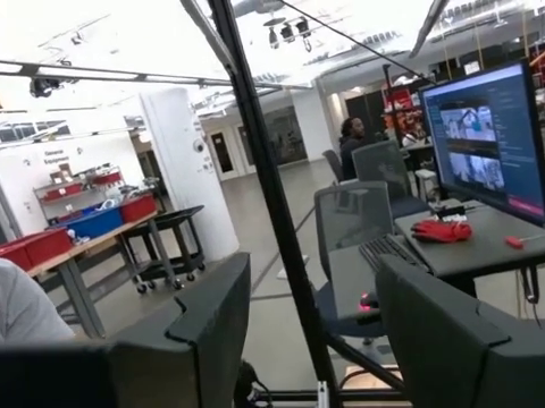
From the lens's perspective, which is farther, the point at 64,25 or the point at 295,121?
the point at 295,121

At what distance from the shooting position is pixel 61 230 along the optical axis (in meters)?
3.288

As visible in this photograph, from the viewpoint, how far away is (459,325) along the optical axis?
0.065 metres

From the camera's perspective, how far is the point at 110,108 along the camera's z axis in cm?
556.6

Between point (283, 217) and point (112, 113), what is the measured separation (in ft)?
18.265

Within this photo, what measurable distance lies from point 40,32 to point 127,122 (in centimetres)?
201.1

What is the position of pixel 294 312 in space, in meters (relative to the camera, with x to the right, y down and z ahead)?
(0.193, 0.936, 3.174)

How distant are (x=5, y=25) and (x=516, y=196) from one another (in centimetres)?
427.9

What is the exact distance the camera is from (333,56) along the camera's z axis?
5127 mm

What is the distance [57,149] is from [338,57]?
423.5cm

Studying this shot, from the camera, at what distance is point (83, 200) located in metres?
5.460

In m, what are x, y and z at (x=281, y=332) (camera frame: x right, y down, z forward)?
(0.069, 1.023, 2.916)

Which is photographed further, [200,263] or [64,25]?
[200,263]

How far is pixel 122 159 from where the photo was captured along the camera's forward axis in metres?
5.659

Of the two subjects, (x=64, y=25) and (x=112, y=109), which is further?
(x=112, y=109)

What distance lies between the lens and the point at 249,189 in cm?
598.6

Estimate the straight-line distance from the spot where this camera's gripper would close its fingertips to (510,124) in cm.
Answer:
103.9

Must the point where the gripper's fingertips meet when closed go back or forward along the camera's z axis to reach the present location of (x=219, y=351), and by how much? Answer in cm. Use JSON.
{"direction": "back", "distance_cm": 3.6}

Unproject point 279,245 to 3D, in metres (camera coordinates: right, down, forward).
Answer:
(0.016, 0.087, 0.776)

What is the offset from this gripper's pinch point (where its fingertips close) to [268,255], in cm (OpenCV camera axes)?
(-6.1, 63.9, 459.4)

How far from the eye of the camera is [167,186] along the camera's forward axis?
4.842 meters

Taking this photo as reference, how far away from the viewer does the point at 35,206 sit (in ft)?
17.368

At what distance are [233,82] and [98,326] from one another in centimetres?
338.5

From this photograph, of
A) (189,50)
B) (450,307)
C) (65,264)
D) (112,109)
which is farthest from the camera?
(112,109)

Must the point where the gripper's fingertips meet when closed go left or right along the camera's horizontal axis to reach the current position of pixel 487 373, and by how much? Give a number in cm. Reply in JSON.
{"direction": "right", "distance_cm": 2.2}

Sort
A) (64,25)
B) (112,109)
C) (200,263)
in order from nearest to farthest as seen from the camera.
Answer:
(64,25) → (200,263) → (112,109)

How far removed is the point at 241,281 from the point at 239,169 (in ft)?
18.567
